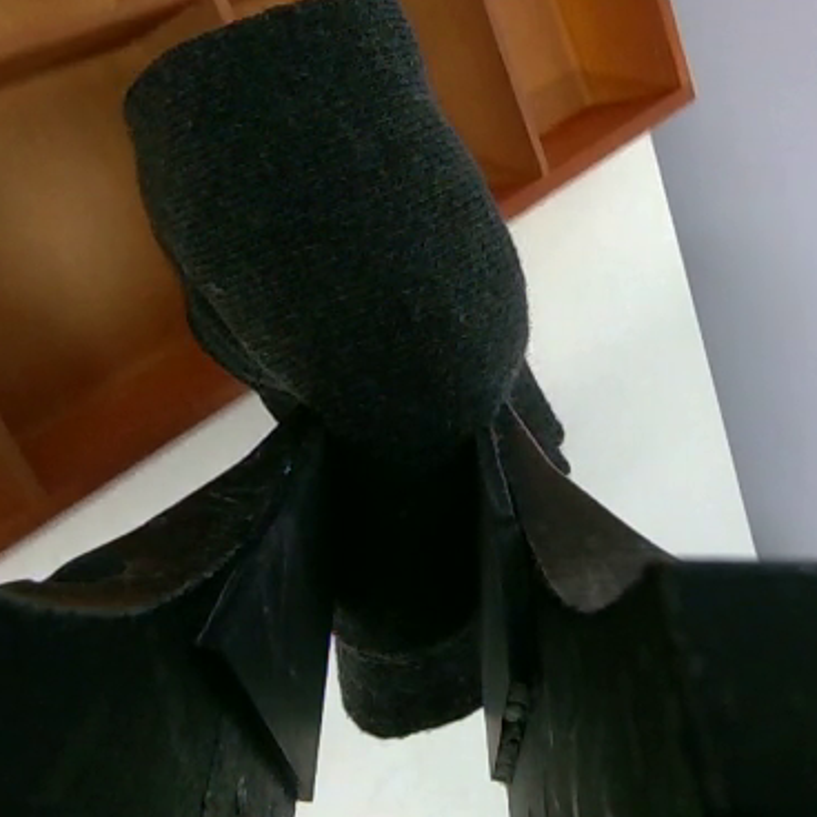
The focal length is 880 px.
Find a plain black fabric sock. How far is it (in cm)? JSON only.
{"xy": [334, 232], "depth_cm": 11.1}
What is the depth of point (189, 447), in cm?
24.6
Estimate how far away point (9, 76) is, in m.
0.198
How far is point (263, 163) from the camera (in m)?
0.109
